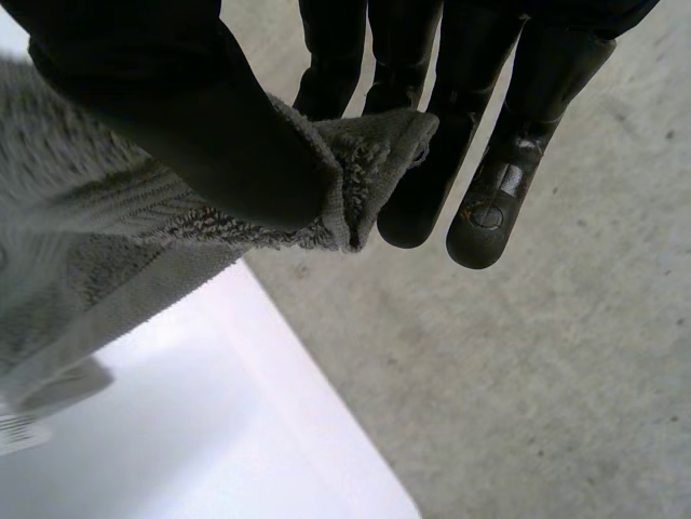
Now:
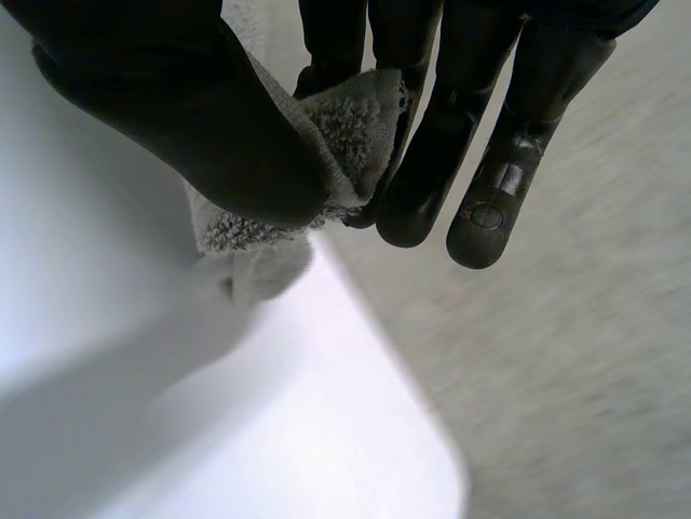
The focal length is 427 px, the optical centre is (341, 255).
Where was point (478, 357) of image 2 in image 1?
[428, 412]
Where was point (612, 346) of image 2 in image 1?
[540, 394]
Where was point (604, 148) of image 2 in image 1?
[516, 227]
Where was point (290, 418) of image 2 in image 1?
[264, 495]
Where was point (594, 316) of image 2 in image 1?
[522, 368]
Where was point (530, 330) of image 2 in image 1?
[471, 384]
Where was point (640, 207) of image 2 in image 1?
[549, 274]
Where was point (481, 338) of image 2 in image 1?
[429, 395]
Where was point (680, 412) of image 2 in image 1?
[599, 447]
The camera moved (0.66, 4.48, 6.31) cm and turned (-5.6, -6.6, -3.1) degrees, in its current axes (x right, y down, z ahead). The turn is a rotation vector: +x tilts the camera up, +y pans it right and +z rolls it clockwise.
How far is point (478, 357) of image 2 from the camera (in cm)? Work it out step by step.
Same point in image 1: (428, 412)
Lens distortion: small
Without the rotation = (428, 412) rotated by (5.6, 6.6, 3.1) degrees = (469, 376)
Parallax in y = 376 - 357 = 19 px
Pixels from centre = 376 - 255 = 121 px
Depth = (focal length * move down - pixels from centre * move ahead) / parallax = (427 * 4.48 - 121 * 6.31) / 19 = (1912.96 - 763.51) / 19 = 1149.45 / 19 = 60.5 cm
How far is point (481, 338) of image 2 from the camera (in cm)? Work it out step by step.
Same point in image 1: (429, 395)
Lens distortion: small
Without the rotation = (429, 395) rotated by (5.6, 6.6, 3.1) degrees = (472, 359)
Parallax in y = 359 - 338 = 21 px
Pixels from centre = 359 - 255 = 104 px
Depth = (focal length * move down - pixels from centre * move ahead) / parallax = (427 * 4.48 - 104 * 6.31) / 21 = (1912.96 - 656.24) / 21 = 1256.72 / 21 = 59.8 cm
